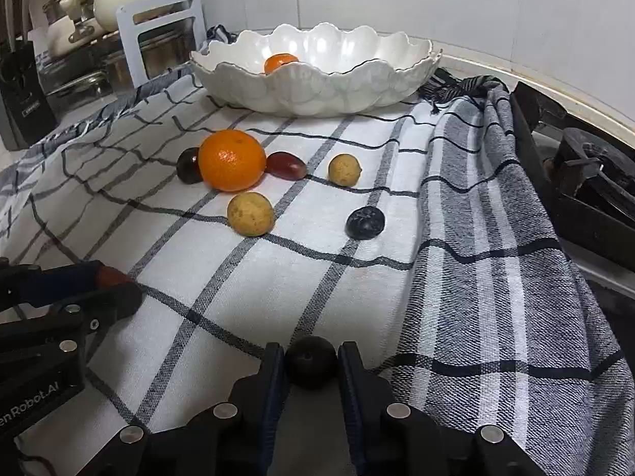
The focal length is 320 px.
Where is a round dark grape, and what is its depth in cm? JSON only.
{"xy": [366, 222], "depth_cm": 16.7}
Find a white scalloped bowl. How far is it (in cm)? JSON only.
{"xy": [355, 70], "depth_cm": 20.5}
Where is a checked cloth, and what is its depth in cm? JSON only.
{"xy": [465, 303], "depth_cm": 13.5}
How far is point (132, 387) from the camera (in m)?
0.12
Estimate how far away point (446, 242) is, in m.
0.15
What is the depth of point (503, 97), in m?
0.22
